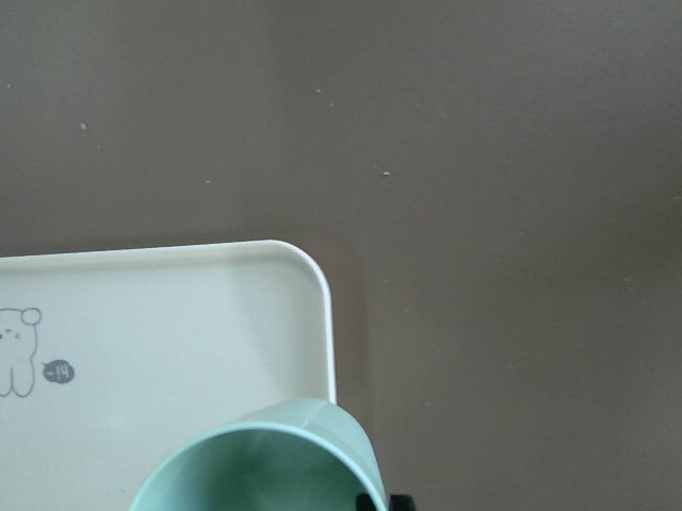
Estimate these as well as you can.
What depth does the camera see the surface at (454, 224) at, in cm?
25.1

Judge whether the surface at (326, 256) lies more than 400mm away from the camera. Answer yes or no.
No.

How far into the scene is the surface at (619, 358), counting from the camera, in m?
0.225

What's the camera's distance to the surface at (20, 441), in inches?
13.6

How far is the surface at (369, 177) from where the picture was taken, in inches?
10.5

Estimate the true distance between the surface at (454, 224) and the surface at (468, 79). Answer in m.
0.074

